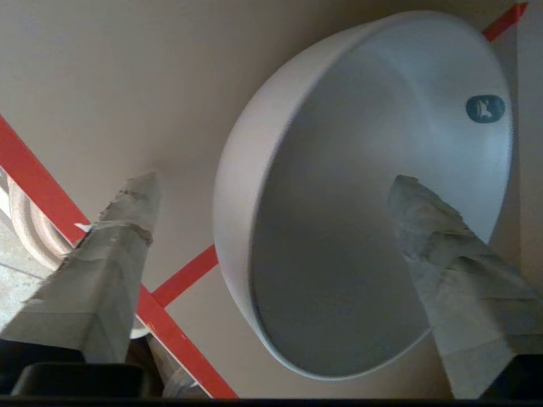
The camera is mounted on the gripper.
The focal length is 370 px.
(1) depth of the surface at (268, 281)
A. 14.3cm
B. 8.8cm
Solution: A
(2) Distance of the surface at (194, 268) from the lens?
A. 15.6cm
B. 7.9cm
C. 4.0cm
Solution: A
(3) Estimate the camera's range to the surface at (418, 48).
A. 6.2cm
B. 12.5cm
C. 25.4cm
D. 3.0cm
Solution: B
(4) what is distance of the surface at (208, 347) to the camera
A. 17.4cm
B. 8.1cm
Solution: A
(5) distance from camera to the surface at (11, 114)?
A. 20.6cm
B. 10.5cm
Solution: B
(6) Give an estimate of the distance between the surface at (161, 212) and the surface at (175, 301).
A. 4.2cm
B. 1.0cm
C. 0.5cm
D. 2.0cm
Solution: A
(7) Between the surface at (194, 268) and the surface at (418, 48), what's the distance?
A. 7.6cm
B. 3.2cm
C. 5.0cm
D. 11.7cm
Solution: D
